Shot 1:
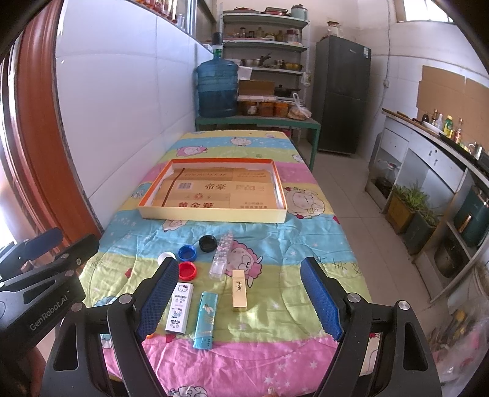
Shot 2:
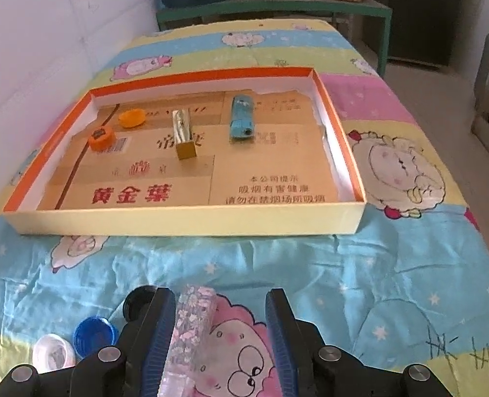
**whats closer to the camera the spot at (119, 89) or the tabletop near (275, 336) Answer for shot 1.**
the tabletop near (275, 336)

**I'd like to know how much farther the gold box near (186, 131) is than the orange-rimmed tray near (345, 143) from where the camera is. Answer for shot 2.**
0.040 m

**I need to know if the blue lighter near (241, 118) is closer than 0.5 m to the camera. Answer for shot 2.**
yes

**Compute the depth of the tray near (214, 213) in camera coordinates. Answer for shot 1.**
0.352 m

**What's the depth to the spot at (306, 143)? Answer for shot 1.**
2.313 m

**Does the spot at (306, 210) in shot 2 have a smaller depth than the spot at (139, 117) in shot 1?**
yes

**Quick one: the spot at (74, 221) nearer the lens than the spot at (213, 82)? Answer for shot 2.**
yes

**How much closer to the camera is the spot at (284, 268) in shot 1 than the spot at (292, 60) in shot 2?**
0.161 m

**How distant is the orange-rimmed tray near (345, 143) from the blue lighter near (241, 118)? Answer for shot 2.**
0.108 m

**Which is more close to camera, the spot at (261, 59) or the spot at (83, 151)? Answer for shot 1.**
the spot at (83, 151)

